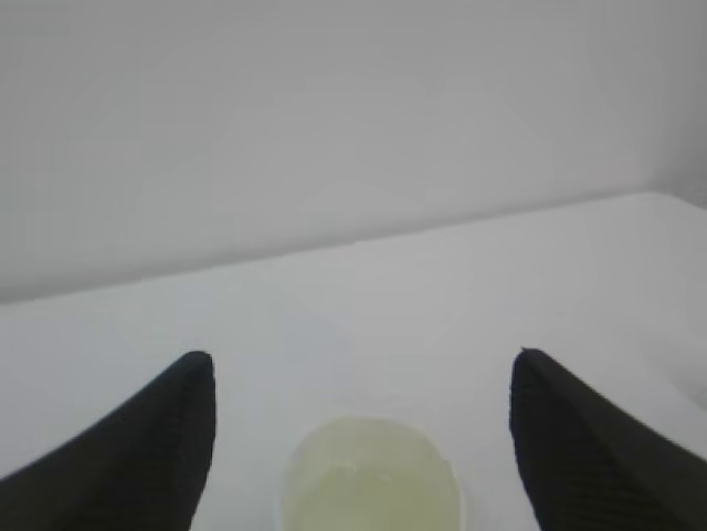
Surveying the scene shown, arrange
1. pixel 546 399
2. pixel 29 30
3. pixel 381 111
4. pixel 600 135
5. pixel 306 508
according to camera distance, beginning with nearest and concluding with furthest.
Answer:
1. pixel 546 399
2. pixel 306 508
3. pixel 29 30
4. pixel 381 111
5. pixel 600 135

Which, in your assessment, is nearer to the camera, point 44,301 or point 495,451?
point 495,451

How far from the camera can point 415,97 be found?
529mm

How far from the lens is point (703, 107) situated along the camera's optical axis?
28.86 inches

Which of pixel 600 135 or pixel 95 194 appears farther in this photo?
pixel 600 135

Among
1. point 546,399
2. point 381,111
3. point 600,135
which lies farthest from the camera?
point 600,135

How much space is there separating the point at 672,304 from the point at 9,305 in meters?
0.54

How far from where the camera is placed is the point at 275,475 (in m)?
0.29

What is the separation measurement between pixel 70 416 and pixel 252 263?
20.4 cm

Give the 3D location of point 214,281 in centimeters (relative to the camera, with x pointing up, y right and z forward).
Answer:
(-2.8, -11.6, 45.5)

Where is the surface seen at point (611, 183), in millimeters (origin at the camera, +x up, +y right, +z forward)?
(86, 343, 728)

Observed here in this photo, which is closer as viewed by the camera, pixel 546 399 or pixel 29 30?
pixel 546 399

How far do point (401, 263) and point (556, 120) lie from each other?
10.75 inches

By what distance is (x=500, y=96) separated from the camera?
574 millimetres

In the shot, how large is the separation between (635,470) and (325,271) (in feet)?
1.37

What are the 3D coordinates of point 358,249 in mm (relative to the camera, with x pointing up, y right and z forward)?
(-2, 5, 529)

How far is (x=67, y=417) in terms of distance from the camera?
313 millimetres

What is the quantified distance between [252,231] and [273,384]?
0.21 meters

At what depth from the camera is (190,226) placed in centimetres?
49.5

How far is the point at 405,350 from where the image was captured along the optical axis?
39.5 cm

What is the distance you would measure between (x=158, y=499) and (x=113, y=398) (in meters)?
0.28

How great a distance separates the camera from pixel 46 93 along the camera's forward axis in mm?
393

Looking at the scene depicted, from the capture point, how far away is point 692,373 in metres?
0.40
